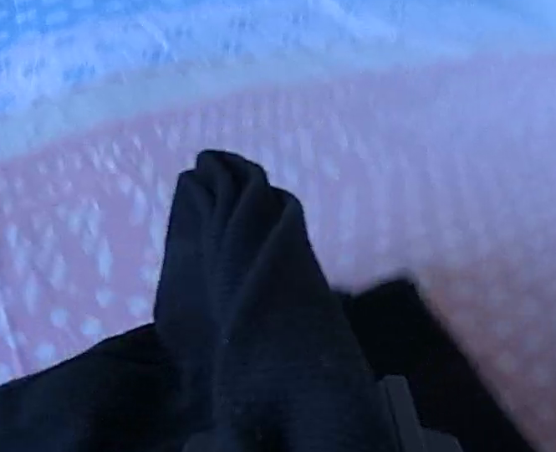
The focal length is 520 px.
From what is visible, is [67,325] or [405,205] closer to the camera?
[67,325]

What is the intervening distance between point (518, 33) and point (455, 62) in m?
0.21

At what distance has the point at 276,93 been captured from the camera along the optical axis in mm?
419

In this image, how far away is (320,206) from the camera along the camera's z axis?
307 mm

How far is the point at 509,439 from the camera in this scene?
184 mm

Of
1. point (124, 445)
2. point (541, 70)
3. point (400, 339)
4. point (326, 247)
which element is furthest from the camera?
point (541, 70)

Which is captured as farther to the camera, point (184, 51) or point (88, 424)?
point (184, 51)

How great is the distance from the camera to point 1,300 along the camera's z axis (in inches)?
9.64

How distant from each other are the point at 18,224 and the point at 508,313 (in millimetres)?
287

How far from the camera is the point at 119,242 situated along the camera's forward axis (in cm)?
28.0

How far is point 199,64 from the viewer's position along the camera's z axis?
454 millimetres

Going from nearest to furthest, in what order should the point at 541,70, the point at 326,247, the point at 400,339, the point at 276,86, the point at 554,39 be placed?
the point at 400,339
the point at 326,247
the point at 276,86
the point at 541,70
the point at 554,39

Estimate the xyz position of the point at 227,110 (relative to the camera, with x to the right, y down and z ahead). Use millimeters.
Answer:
(-40, -90, 392)

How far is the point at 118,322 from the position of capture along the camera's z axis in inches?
9.44

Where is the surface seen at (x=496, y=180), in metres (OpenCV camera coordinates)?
(0.155, -0.034, 0.343)

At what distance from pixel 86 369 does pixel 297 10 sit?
1.709 ft

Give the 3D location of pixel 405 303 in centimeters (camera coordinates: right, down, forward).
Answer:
(6.1, 3.7, 23.8)

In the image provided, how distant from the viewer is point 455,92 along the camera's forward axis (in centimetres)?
45.1

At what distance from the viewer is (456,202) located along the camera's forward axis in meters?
0.32

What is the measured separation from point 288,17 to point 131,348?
0.48 meters

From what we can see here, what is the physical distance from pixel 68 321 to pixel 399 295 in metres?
0.16

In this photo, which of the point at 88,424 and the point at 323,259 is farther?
the point at 323,259

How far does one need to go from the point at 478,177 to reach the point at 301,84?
0.18 m
